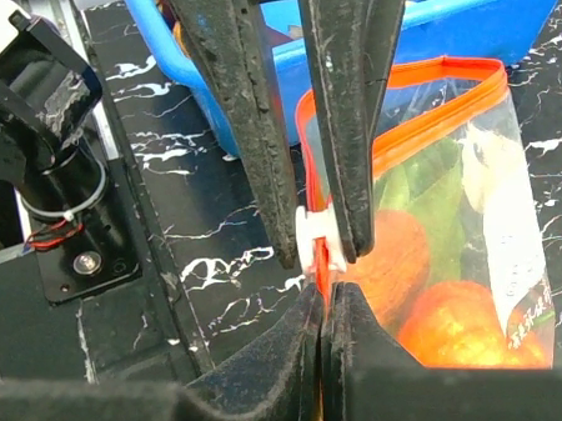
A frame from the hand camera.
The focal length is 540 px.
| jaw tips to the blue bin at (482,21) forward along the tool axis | 34 centimeters |
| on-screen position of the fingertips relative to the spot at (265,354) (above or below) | above |
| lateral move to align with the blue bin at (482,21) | right by 12 centimeters |
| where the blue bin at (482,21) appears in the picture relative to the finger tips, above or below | above |
